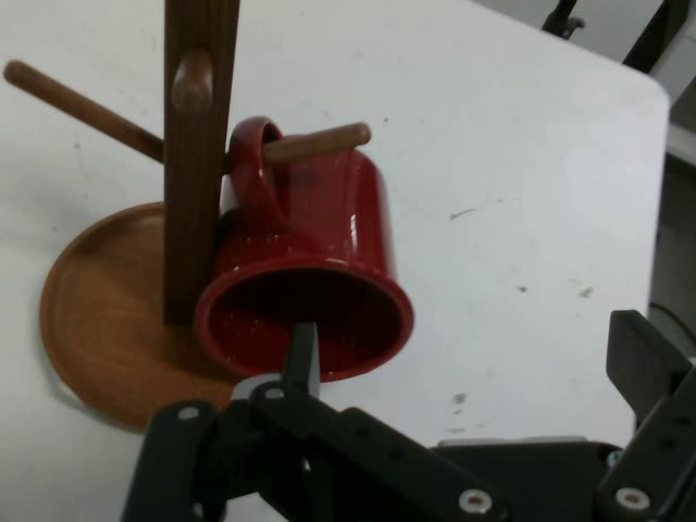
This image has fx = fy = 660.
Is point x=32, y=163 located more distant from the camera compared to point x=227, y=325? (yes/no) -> yes
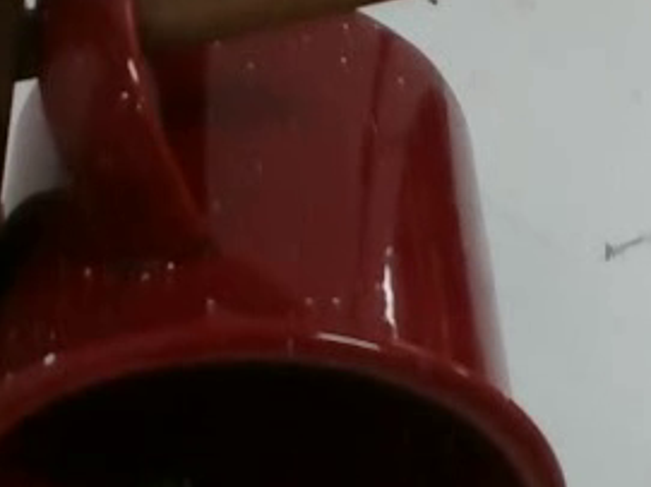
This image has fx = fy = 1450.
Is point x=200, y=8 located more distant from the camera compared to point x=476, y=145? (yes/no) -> no
